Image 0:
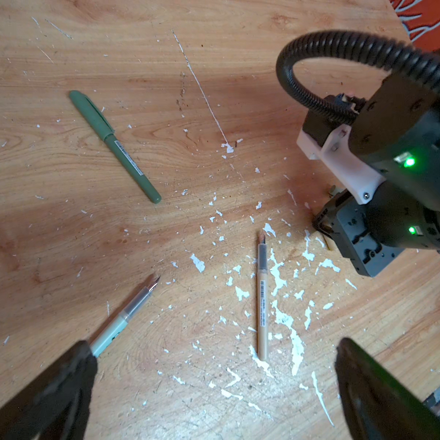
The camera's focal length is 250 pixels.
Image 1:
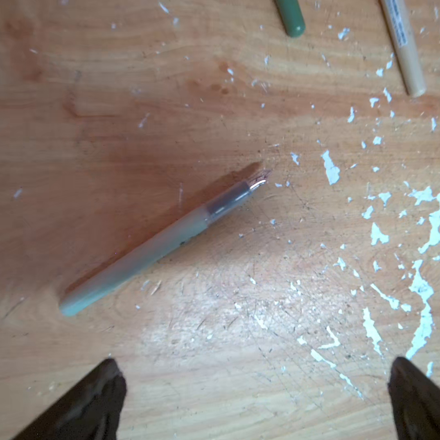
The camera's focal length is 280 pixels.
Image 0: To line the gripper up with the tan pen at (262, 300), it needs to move 5.6 centimeters right.
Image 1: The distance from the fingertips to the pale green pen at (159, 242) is 7.7 centimeters.
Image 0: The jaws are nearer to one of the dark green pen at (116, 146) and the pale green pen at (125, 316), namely the pale green pen.
